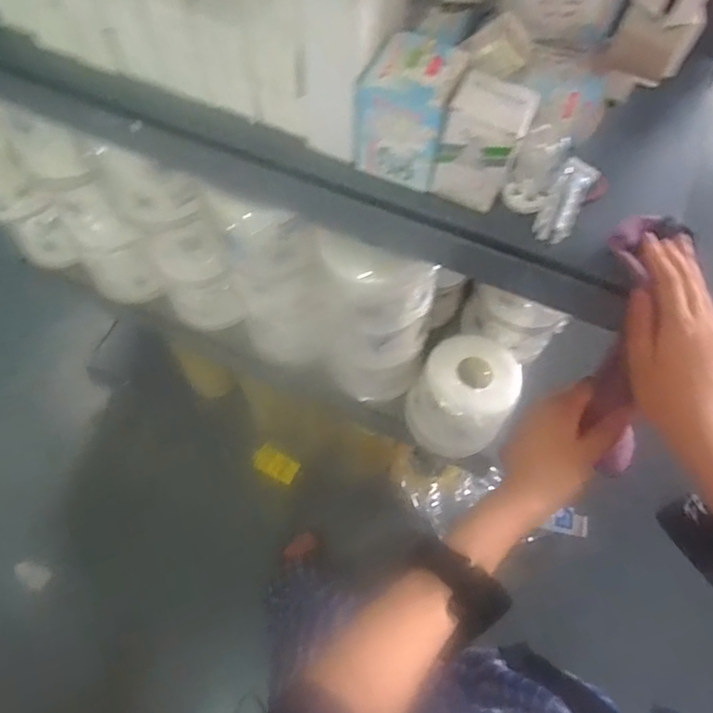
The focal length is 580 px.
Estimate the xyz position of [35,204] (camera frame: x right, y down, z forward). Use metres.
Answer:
(-0.502, -0.238, 0.904)

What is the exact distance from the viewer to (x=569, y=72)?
1.466 feet

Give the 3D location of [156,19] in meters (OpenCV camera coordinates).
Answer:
(-0.153, -0.257, 0.442)

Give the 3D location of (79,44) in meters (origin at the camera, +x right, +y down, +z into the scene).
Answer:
(-0.236, -0.265, 0.491)

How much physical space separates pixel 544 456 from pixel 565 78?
29.1 centimetres

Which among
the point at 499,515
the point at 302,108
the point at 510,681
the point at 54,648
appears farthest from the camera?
the point at 54,648

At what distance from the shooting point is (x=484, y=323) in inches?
35.08

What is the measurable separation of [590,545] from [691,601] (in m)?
0.103

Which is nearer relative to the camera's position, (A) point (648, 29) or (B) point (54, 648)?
(A) point (648, 29)

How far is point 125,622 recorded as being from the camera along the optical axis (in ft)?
4.874

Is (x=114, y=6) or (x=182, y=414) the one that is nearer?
(x=114, y=6)

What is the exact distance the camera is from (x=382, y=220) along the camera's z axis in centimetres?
49.6

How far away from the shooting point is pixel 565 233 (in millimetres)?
436

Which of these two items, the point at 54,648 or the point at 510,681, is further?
the point at 54,648

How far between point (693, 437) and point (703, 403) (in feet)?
0.084

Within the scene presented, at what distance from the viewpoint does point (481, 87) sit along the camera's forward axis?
1.275ft

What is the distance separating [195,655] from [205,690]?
0.295ft

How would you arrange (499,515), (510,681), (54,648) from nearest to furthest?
(499,515) < (510,681) < (54,648)

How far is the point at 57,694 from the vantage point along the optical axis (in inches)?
53.14

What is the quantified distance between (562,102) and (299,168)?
0.718 feet

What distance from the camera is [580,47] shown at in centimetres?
45.6

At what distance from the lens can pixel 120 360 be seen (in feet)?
4.601

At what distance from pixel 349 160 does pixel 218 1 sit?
14.5 centimetres
